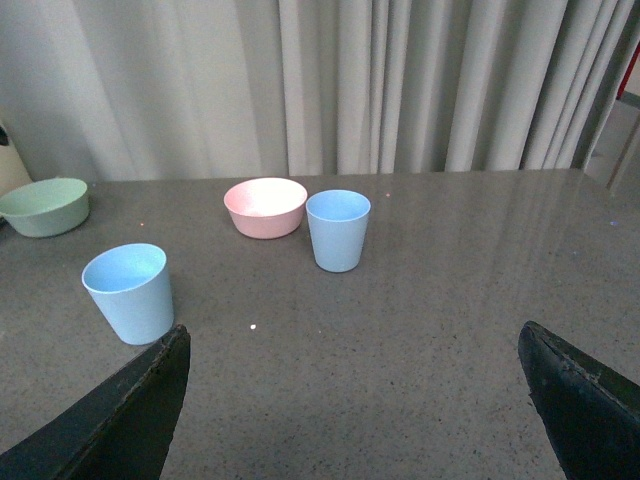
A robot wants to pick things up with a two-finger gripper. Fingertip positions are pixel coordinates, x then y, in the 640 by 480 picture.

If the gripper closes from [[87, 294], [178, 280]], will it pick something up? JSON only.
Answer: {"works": true}

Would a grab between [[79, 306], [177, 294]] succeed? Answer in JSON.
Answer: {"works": true}

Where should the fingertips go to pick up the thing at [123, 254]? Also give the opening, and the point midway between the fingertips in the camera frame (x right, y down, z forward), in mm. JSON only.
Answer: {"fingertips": [[82, 303], [178, 273]], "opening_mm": 90, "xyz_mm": [-185, 43, 392]}

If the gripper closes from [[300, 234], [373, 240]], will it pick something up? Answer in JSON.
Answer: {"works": true}

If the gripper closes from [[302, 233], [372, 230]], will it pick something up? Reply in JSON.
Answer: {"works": true}

